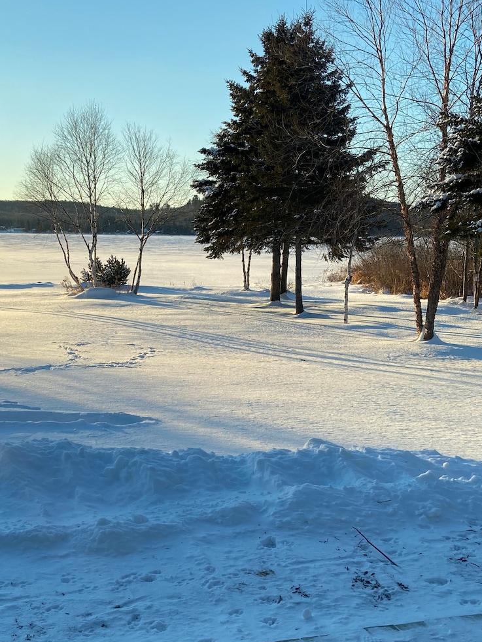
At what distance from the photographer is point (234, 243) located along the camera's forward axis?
24.9 m

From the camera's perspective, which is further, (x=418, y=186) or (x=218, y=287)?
(x=218, y=287)

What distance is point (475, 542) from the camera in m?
4.24

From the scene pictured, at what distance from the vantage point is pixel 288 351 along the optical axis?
545 inches

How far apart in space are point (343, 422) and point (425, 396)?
247 cm

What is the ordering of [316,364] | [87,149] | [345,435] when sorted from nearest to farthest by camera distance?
[345,435] → [316,364] → [87,149]

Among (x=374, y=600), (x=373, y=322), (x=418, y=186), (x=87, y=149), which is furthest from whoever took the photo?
(x=87, y=149)

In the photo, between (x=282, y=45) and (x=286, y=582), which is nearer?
(x=286, y=582)

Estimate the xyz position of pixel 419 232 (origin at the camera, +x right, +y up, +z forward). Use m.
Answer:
(5.10, 2.53, 19.81)

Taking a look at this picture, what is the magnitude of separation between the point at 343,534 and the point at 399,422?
3669 mm

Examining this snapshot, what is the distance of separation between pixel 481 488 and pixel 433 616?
1.86m

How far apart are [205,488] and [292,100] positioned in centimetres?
1814

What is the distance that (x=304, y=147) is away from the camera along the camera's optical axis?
1851 centimetres

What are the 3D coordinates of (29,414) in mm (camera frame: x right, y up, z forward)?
(-2366, -1043, 7361)

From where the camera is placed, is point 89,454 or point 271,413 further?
point 271,413

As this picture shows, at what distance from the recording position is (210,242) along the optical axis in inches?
1168

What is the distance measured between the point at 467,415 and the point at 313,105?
46.5 ft

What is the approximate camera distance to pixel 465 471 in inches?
217

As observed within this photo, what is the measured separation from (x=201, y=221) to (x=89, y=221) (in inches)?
256

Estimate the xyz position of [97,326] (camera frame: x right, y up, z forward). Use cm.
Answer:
(-361, -13, 1681)

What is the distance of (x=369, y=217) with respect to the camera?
1989cm

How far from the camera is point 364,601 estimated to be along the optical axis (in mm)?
3481

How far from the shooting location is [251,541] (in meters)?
4.13
